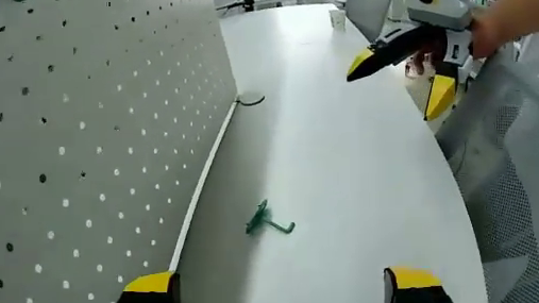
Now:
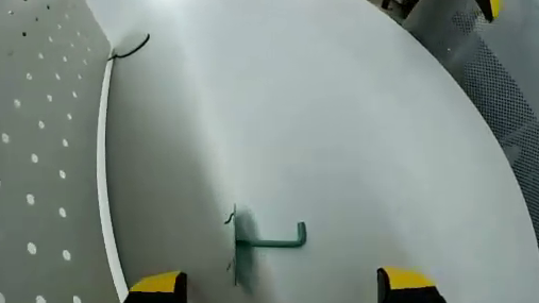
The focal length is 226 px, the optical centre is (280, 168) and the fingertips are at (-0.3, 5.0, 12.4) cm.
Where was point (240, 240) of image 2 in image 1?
[258, 215]
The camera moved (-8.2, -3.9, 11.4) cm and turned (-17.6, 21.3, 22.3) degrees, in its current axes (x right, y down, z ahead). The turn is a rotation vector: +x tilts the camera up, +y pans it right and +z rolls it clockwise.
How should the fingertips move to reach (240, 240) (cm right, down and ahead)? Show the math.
Same point in image 1: (258, 215)
Lens distortion: small
Without the rotation = (258, 215) rotated by (17.6, -21.3, -22.3) degrees = (177, 170)
Disparity in y = 170 − 240 = -70 px
Pixels from centre = 170 − 168 = 2 px
Depth = (focal length × move down − pixels from centre × move ahead) ÷ disparity = (226 × (-3.9) − 2 × 11.4) ÷ (-70) = (-881.4 − 22.8) ÷ (-70) = -904.2 ÷ (-70) = 12.9 cm
Right of the camera ≈ -2.4 cm
Down from the camera ≈ 4.3 cm
From the fingertips = (right, down, depth) − fingertips = (-2.4, 4.3, 12.9) − (-0.3, 5.0, 12.4) = (-2.1, -0.7, 0.5) cm
Would closing now pinch that exact spot? maybe
